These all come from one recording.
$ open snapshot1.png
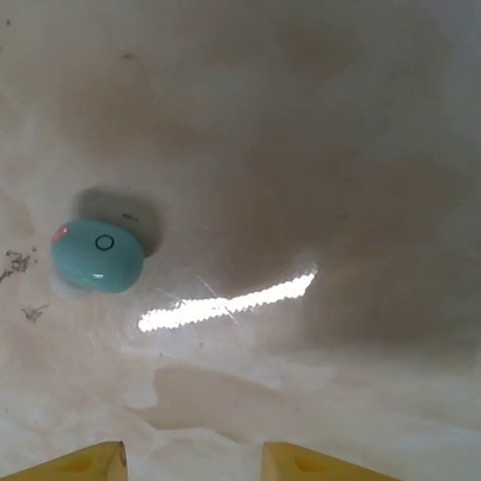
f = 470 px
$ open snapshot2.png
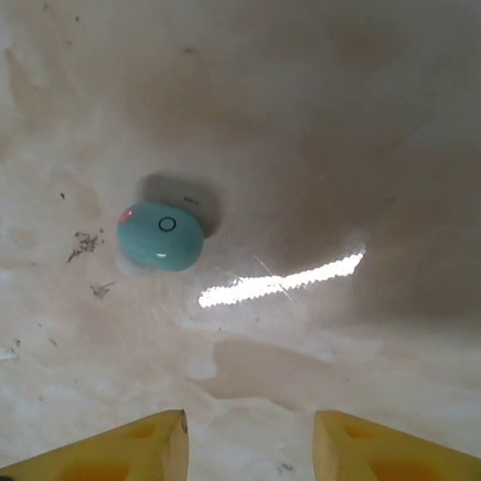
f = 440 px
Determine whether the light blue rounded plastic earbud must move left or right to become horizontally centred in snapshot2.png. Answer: right
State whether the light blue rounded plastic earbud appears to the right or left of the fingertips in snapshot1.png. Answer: left
